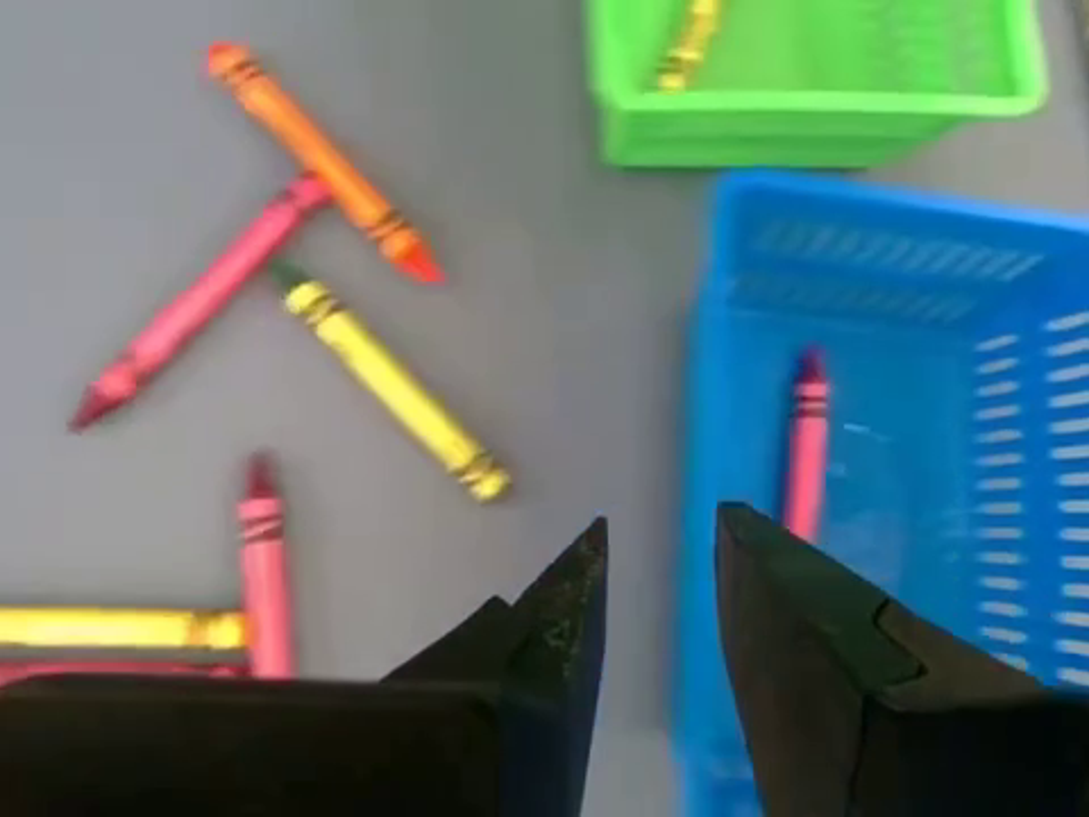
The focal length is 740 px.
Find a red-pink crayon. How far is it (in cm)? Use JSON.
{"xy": [180, 318], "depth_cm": 19.3}
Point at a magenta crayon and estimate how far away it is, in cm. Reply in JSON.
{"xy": [811, 384], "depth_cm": 21.2}
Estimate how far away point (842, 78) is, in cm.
24.1
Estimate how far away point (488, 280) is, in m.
0.213
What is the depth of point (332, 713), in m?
0.035
